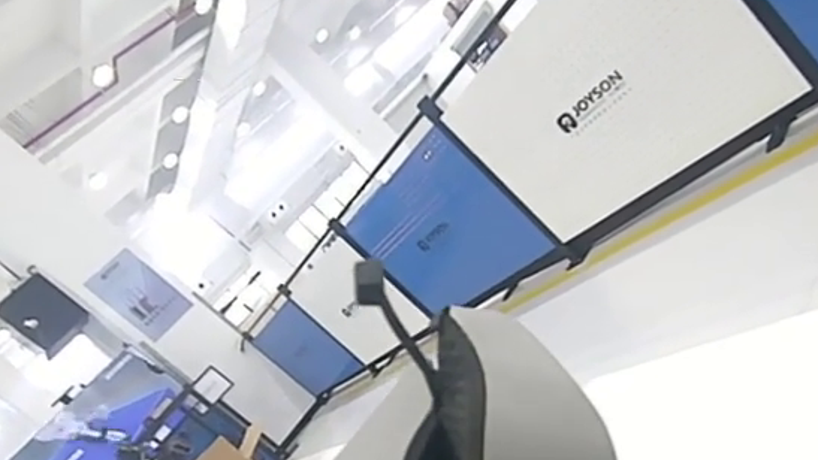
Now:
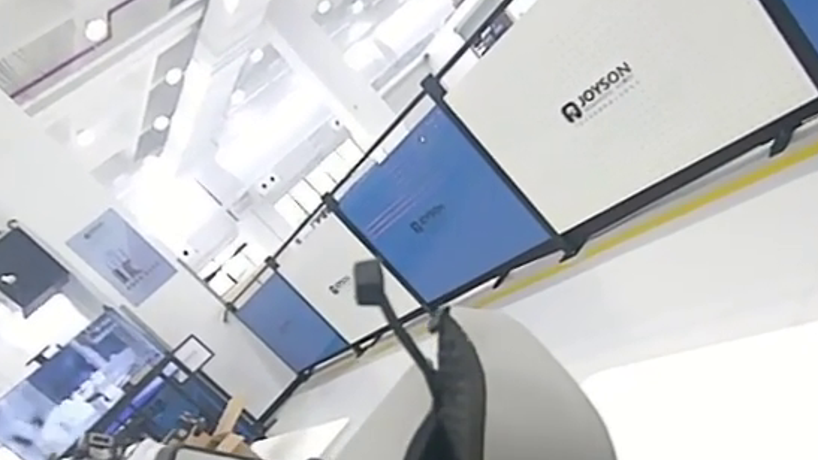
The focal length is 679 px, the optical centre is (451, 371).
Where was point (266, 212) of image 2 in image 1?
[277, 240]
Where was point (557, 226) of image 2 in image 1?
[560, 235]
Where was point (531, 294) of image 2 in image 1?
[539, 305]
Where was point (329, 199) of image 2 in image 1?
[337, 224]
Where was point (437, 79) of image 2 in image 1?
[433, 100]
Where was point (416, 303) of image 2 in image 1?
[426, 319]
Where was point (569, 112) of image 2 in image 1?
[564, 123]
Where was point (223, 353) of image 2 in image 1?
[242, 382]
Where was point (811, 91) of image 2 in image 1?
[802, 85]
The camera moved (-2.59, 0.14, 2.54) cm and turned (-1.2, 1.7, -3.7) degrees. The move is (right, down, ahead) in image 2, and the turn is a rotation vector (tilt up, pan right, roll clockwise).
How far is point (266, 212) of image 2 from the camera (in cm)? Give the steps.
Match in image 1: (277, 240)
Lens distortion: small
Corrected for the turn = (277, 240) rotated by (1.2, -1.7, 3.7) degrees = (264, 212)
Disparity in x = 264 − 266 = -2 px, too small to triangulate
Estimated depth ≈ 653.8 cm
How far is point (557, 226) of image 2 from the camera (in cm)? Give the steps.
Match in image 1: (560, 235)
Lens distortion: small
Corrected for the turn = (560, 235) rotated by (1.2, -1.7, 3.7) degrees = (549, 227)
Disparity in x = 549 − 557 = -8 px, too small to triangulate
Estimated depth ≈ 331.2 cm
